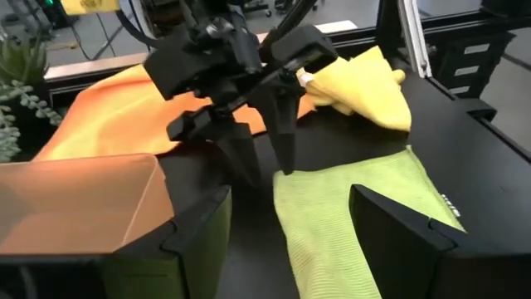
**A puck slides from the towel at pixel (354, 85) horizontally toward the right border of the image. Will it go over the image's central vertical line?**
No

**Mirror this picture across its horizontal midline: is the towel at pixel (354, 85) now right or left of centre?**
Right

